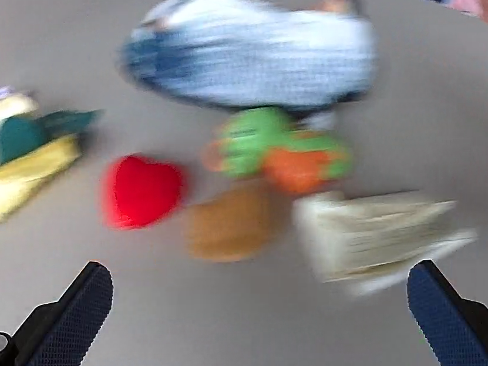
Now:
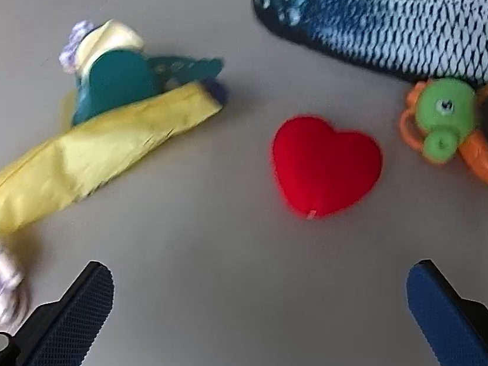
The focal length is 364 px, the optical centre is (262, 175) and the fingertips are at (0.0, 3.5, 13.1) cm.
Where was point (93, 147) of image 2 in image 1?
[0, 187]
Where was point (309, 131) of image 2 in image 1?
[127, 167]
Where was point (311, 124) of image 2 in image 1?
[129, 161]
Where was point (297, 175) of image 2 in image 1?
[116, 201]
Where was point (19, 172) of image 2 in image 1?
out of view
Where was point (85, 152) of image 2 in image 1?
out of view
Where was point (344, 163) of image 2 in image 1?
[151, 188]
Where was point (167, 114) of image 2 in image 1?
[43, 161]
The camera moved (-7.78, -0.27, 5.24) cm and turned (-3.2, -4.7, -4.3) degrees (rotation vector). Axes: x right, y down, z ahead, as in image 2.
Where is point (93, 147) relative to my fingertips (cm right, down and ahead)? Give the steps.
Same point in image 1: (0, 187)
Lens distortion: too large to triangulate
Depth ≈ 15.0 cm
Right of the camera ≈ -7.6 cm
Down from the camera ≈ -1.3 cm
Offset = (right, down, depth) − fingertips = (-7.6, -1.3, 15.0) − (0.0, 3.5, 13.1) = (-7.6, -4.8, 1.9) cm
Would the fingertips close on that exact spot? no
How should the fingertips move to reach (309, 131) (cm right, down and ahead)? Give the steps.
Same point in image 1: (127, 167)
Lens distortion: small
With the camera's turn undone = (127, 167) rotated by (3.2, 4.7, 4.3) degrees = (161, 138)
Disparity in x = 161 − 309 = -148 px
Pixels from centre = 161 − 262 = -101 px
Depth = (focal length × move right − pixels from centre × move ahead) / disparity = (364 × (-7.78) − (-101) × 5.24) / (-148) = (-2831.92 − (-529.24)) / (-148) = -2302.68 / (-148) = 15.6 cm
Right of the camera = (x − centre x) × depth / focal length = (309 − 262) × 15.6 / 364 = 2.0 cm
Down from the camera = (y − centre y) × depth / focal length = (131 − 175) × 15.6 / 364 = -1.9 cm
Offset = (right, down, depth) − fingertips = (2.0, -1.9, 15.6) − (0.0, 3.5, 13.1) = (2.0, -5.4, 2.5) cm
Would the fingertips close on that exact spot? no
